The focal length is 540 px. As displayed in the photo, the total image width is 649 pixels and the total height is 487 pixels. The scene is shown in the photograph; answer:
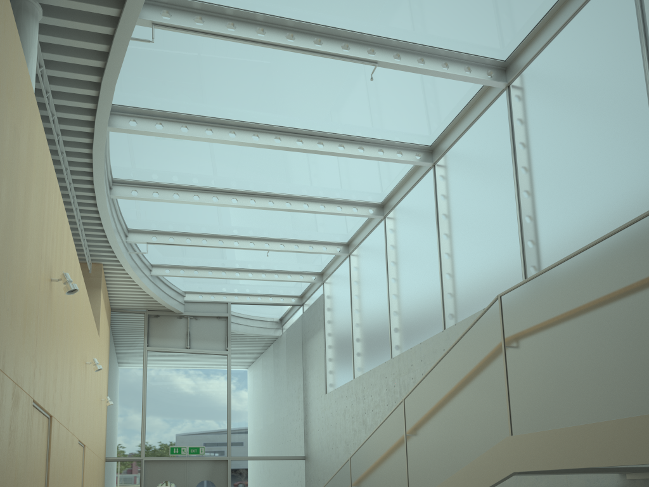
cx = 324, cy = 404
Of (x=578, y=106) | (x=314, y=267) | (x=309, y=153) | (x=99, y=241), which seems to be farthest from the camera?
(x=314, y=267)

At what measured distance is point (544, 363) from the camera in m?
3.39

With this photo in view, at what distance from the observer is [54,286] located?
15.8 ft

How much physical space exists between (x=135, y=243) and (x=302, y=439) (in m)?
6.06

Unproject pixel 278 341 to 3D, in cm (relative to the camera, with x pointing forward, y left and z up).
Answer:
(1393, 119, 164)

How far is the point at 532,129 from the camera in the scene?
19.3ft

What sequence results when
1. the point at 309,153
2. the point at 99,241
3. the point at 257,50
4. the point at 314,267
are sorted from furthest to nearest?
the point at 314,267, the point at 99,241, the point at 309,153, the point at 257,50

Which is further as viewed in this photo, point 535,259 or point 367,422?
point 367,422

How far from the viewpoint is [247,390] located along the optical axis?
44.2 ft

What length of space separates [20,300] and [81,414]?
12.9ft

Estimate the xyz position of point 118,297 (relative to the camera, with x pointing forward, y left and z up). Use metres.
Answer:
(11.94, 4.57, 2.37)

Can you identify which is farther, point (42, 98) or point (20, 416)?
point (42, 98)

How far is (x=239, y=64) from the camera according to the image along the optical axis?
5911 millimetres

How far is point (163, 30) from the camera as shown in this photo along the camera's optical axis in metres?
5.36

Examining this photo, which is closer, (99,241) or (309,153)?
(309,153)

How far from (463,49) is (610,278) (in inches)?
176

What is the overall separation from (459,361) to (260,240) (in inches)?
285

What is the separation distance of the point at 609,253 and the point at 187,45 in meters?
4.92

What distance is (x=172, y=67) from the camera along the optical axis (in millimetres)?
5863

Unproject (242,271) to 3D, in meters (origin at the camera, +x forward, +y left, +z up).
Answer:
(12.09, 1.84, 2.99)

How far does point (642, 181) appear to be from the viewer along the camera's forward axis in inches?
179

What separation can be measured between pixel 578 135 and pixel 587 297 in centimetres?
313

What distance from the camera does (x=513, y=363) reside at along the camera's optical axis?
12.0 ft
